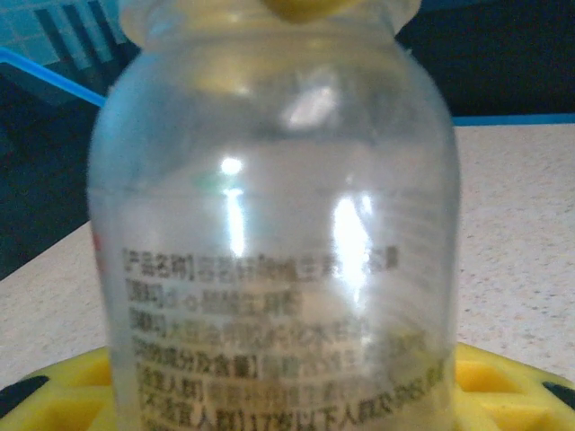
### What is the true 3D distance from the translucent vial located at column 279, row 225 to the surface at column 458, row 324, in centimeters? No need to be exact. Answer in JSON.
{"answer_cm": 27}

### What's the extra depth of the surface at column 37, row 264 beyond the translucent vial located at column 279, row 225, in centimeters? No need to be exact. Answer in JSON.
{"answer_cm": 44}

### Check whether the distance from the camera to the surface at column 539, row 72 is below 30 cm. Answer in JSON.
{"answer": false}

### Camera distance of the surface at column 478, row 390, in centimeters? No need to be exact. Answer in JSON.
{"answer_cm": 6}

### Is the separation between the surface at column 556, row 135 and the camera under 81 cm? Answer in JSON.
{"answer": true}

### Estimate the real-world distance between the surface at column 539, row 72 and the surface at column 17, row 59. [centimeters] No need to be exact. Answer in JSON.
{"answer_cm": 75}

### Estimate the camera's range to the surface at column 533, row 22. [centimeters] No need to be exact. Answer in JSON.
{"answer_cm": 50}

